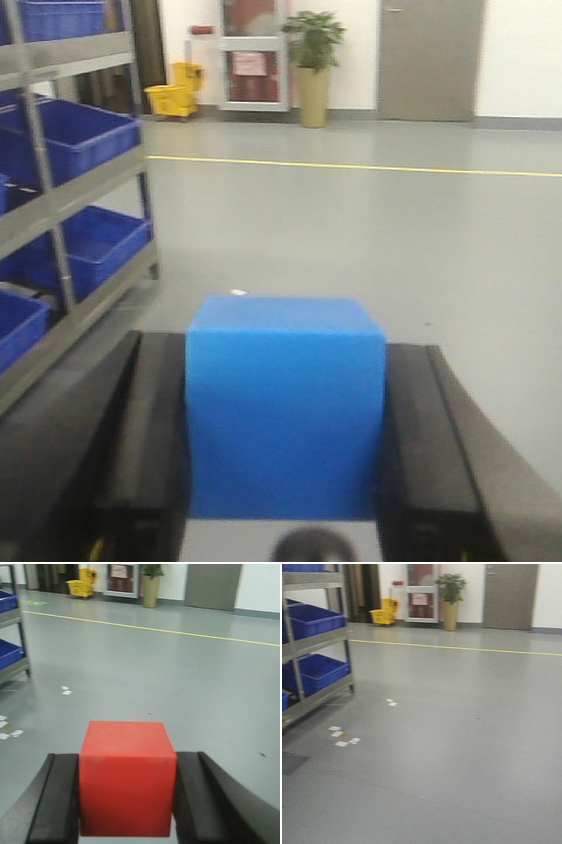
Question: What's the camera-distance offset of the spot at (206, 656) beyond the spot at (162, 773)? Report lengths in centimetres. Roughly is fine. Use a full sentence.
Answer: Subtracting the depth of the spot at (162, 773) from that of the spot at (206, 656) gives 271 cm.

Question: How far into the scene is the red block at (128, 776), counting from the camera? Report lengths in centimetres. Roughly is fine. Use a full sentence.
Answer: Seen from the camera, the red block at (128, 776) lies at a depth of 10 cm.

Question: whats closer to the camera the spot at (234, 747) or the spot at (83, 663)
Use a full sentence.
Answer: Of the spot at (234, 747) and the spot at (83, 663), the camera is closer to the spot at (234, 747).

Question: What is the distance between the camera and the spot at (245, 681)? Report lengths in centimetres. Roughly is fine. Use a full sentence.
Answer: The spot at (245, 681) sits 239 cm from the camera.

